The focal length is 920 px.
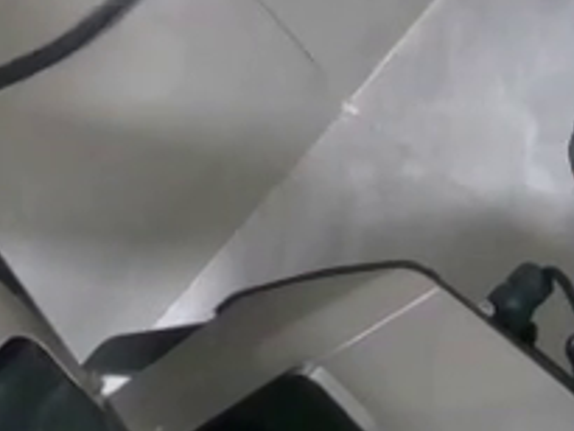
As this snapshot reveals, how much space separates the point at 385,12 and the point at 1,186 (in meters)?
0.414

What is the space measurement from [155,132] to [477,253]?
304 millimetres

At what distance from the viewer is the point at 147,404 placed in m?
0.745

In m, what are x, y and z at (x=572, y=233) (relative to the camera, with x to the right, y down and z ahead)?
(0.225, 0.013, 0.782)

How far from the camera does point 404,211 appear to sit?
0.866 metres

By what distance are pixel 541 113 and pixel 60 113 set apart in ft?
1.378

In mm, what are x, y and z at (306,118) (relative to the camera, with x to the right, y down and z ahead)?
(17, -100, 949)

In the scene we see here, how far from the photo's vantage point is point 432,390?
0.792 metres

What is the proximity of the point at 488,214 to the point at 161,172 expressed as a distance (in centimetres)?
30.0

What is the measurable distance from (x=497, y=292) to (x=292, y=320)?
0.156 m

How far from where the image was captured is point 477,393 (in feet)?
2.530

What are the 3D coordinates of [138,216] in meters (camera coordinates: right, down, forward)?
(-0.147, 0.001, 0.897)

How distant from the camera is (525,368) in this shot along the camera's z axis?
2.483ft

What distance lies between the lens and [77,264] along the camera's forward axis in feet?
2.904

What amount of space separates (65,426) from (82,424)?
0.010 meters

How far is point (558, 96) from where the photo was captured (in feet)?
2.746

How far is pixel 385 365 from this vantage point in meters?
0.821

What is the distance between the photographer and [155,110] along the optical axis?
32.98 inches
